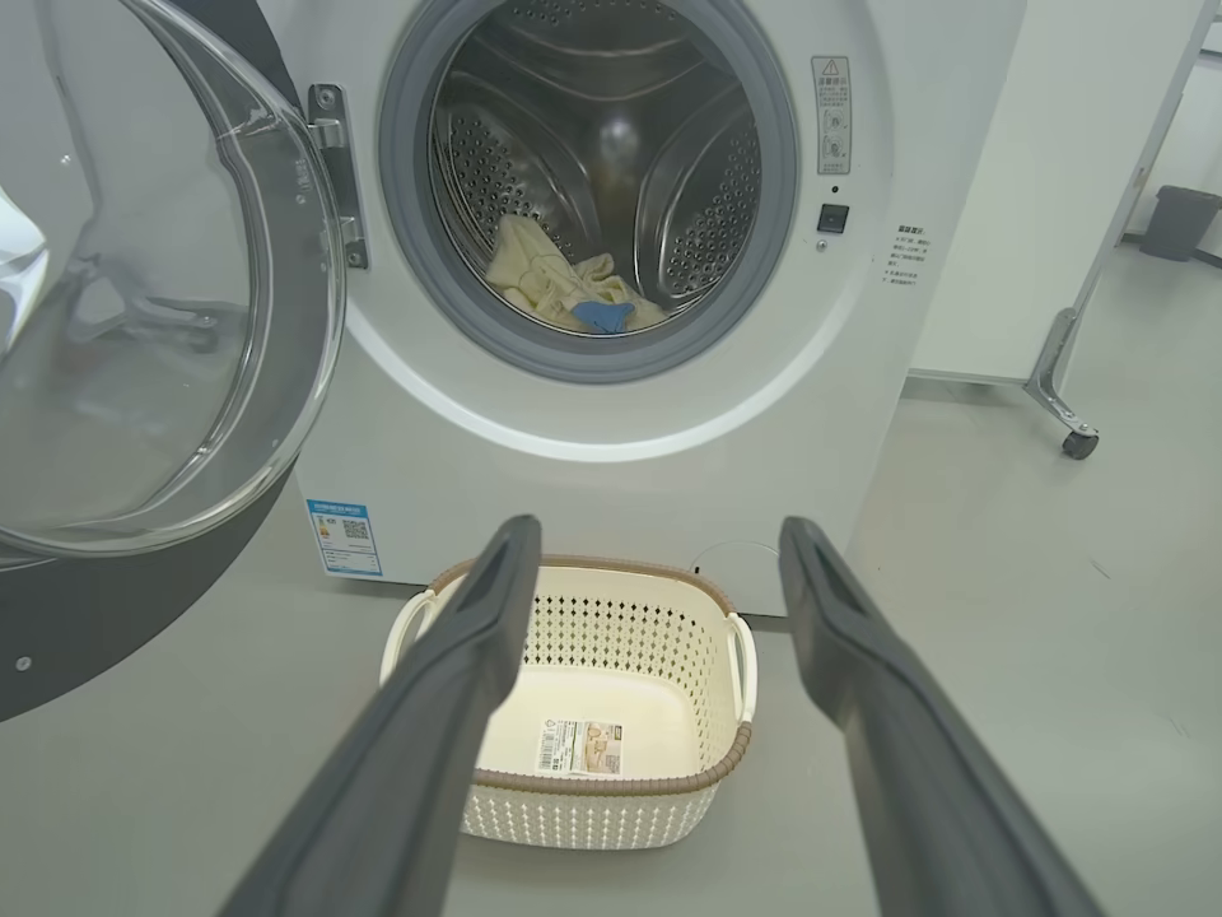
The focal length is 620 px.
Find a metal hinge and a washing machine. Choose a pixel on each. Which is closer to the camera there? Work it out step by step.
Metal hinge: pixel (330, 119), depth: about 46.6 cm
Washing machine: pixel (646, 148), depth: about 76.7 cm
Depths: 46.6 < 76.7
Answer: metal hinge
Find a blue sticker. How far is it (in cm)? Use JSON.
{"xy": [340, 524], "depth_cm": 68.3}
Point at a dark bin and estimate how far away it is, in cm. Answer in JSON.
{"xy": [1184, 214], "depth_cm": 314.5}
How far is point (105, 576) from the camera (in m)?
0.342
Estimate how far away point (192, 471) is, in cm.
37.4
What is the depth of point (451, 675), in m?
0.077
